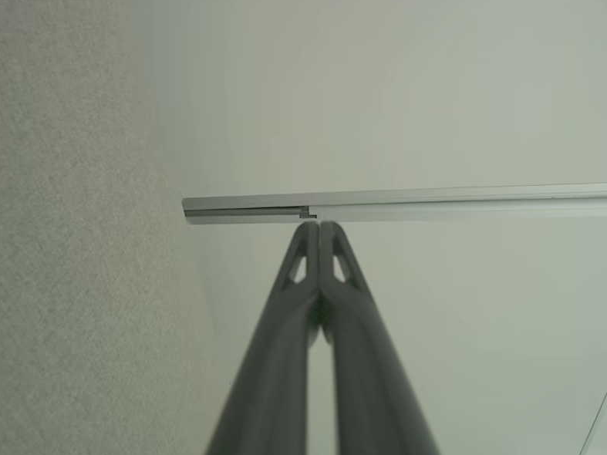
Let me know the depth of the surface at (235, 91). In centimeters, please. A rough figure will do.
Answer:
66
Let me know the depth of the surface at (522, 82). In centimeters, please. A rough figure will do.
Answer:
60
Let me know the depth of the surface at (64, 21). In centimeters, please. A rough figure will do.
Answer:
24
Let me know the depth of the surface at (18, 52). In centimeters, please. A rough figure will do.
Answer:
20
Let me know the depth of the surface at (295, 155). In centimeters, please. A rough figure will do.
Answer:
70
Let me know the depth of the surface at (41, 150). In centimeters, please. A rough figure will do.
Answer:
22
